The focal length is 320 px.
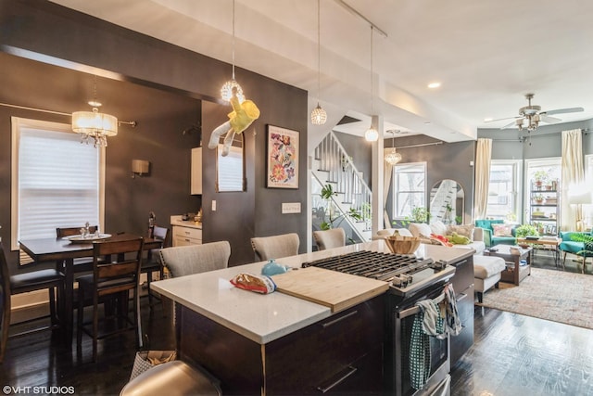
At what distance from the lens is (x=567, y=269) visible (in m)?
5.93

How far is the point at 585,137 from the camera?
6707mm

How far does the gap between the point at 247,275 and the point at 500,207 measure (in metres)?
8.27

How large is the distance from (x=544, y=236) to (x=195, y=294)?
7.69 meters

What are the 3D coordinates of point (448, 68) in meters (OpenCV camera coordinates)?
(1.97, -1.67, 4.07)

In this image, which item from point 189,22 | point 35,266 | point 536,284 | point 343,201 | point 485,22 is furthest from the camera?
point 343,201

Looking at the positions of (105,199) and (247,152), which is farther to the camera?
(105,199)

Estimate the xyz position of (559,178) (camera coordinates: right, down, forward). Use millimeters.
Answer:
(5904, -437, 7094)

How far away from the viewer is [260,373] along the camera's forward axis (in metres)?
1.04

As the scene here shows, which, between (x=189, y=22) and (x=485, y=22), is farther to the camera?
(x=485, y=22)

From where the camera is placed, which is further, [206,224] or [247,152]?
[206,224]

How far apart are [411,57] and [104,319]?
445cm

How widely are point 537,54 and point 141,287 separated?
5813 mm

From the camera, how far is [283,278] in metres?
1.58

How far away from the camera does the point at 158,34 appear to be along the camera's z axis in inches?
98.5

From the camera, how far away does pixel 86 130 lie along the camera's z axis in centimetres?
344

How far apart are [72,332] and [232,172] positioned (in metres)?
2.16

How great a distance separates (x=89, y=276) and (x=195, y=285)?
1942mm

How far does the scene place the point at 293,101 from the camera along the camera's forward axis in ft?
12.5

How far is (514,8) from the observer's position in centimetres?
275

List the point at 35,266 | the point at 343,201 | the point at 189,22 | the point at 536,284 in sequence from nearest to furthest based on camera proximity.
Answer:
the point at 189,22, the point at 35,266, the point at 536,284, the point at 343,201

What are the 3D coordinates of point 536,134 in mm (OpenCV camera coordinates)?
(5627, -1475, 7387)

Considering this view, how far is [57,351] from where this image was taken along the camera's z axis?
2619 mm
